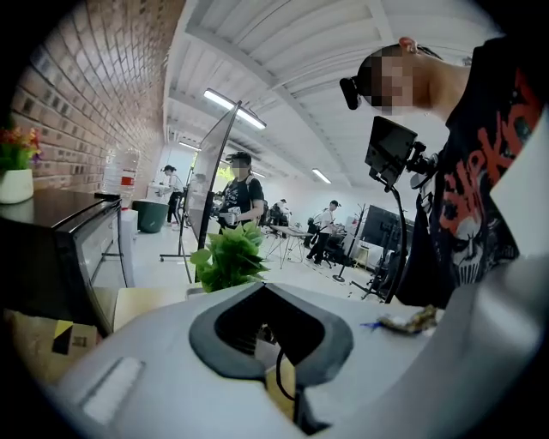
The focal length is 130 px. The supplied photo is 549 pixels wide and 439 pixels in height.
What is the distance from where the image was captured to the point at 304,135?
2755 mm

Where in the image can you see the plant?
(231, 257)

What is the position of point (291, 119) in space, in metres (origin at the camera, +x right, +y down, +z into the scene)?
(0.312, -2.054, 2.297)

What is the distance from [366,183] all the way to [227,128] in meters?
4.819

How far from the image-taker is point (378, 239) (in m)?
2.055

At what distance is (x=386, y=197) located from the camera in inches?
137.54

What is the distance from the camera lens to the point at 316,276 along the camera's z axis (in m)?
2.522

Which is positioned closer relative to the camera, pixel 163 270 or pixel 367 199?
pixel 163 270

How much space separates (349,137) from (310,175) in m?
2.476

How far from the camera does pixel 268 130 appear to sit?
9.770 ft

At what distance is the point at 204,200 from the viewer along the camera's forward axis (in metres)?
0.682

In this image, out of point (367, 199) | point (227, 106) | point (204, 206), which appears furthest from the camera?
point (367, 199)

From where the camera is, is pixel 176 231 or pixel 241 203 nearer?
pixel 241 203

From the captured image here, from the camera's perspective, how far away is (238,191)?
3.911 feet

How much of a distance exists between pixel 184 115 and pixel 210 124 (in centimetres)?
82.8

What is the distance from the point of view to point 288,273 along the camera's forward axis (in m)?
2.365

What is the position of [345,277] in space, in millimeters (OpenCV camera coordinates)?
(1661, 1427, 2739)

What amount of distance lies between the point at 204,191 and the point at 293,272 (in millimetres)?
2303
